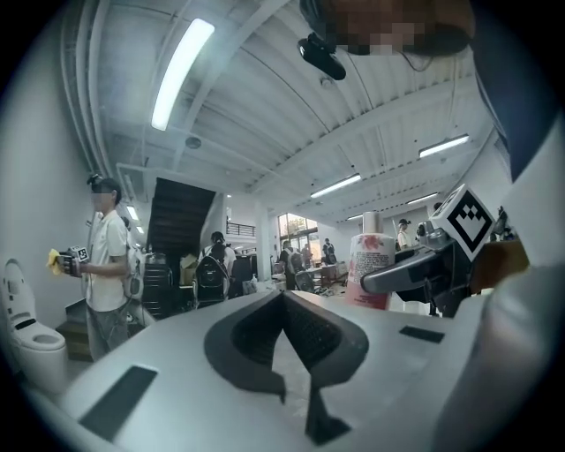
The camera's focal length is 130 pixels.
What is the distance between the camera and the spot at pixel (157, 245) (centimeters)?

258.9 cm

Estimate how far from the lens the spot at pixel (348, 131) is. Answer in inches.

63.1 in

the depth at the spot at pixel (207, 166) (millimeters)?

2222 mm

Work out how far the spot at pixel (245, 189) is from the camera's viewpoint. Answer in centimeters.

307.4 cm

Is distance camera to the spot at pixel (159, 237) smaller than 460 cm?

yes

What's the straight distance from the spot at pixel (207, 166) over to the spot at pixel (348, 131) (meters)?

2.476 m

